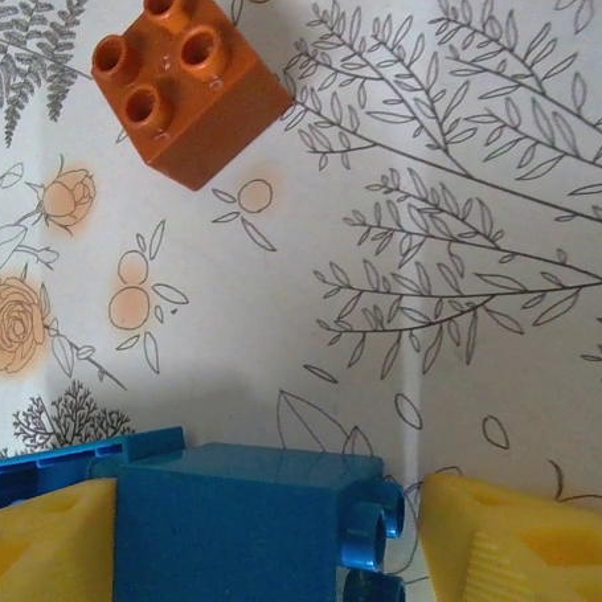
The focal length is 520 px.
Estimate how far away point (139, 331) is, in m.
0.127
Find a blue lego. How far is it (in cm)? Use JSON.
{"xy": [234, 533], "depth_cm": 7.8}
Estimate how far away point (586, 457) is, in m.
0.086
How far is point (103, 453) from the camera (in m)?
0.100
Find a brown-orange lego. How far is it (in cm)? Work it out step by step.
Pixel: (188, 87)
Endpoints: (131, 25), (240, 151)
Apparent size = √((240 - 131)² + (151 - 25)²) = 167 px
Actual size ≈ 3.6 cm
Distance from the camera = focal length · actual size / apparent size = 520 · 3.6 / 167 = 11.2 cm
